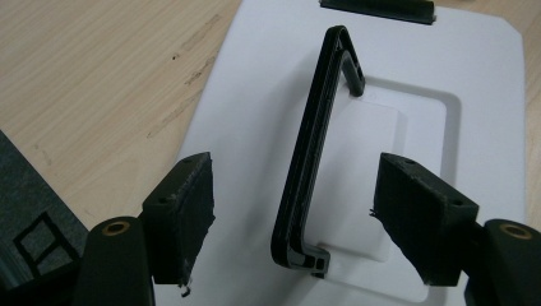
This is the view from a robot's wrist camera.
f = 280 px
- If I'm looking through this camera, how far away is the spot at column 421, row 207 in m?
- 0.077 m.
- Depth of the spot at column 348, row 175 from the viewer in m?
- 0.145 m.
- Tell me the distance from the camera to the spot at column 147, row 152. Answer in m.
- 0.183 m.
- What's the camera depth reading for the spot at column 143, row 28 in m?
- 0.215 m.
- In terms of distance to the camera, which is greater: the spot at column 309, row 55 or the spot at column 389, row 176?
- The spot at column 309, row 55.
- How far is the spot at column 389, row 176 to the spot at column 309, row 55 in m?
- 0.103 m.
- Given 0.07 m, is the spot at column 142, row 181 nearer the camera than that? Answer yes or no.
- No.
